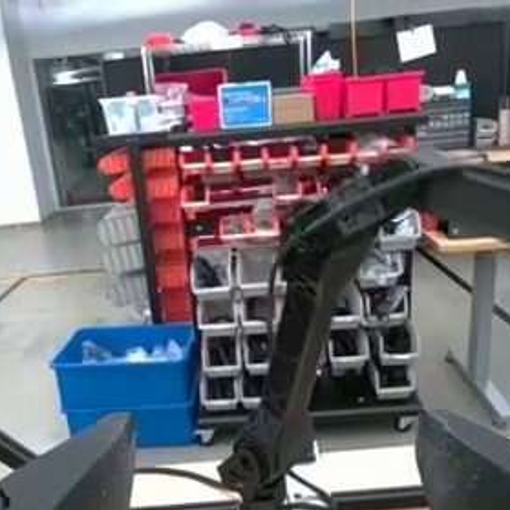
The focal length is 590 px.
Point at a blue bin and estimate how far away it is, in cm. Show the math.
Position in the image: (123, 386)
Endpoints: (54, 370), (192, 366)
Span in pixels = sqrt((192 - 54)**2 + (370 - 366)**2) = 138 px
True span ~ 54.3 cm
Depth = focal length * true span / span in pixels = 590 * 54.3 / 138 = 232.2 cm
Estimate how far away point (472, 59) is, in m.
4.29
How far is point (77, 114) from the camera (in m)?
5.48
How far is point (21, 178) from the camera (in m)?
5.57
